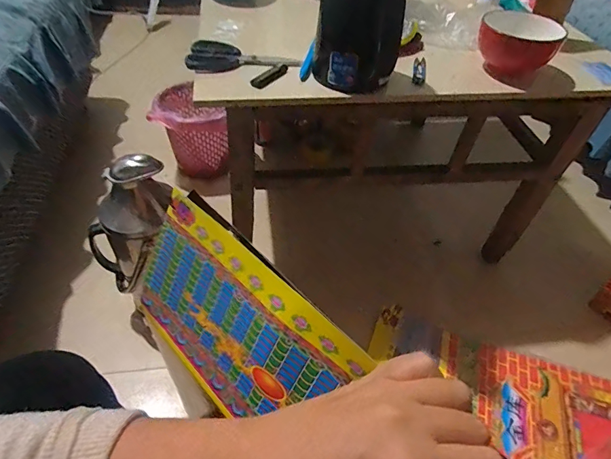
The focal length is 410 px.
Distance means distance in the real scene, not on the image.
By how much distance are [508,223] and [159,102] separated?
99.1 cm

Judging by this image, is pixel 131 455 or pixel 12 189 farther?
pixel 12 189

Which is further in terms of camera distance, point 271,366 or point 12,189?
point 12,189

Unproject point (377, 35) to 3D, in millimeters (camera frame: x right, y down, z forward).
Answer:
(97, -262, 555)

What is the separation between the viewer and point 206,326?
339 millimetres

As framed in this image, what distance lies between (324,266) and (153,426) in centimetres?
78.8

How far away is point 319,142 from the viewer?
1447 millimetres

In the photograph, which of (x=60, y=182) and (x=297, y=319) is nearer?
(x=297, y=319)

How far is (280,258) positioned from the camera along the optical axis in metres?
1.062

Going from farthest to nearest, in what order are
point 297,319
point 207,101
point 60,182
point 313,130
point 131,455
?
point 313,130 → point 60,182 → point 207,101 → point 297,319 → point 131,455

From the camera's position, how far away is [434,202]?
40.97 inches

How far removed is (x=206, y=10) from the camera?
2.933 ft

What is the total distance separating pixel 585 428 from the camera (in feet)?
2.681

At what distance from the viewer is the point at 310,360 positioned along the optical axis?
11.07 inches

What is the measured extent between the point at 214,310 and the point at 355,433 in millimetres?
171

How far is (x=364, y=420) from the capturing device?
0.198 metres

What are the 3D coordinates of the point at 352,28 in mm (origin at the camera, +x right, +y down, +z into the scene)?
(66, -287, 586)

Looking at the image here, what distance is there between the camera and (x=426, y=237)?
1083mm

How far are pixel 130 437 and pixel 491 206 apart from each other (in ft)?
3.302

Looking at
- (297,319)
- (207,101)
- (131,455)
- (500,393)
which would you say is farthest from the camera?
(500,393)

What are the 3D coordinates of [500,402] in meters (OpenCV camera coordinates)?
(0.404, 0.358, 0.848)

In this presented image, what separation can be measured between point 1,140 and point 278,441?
849mm

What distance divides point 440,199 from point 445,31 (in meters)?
0.398
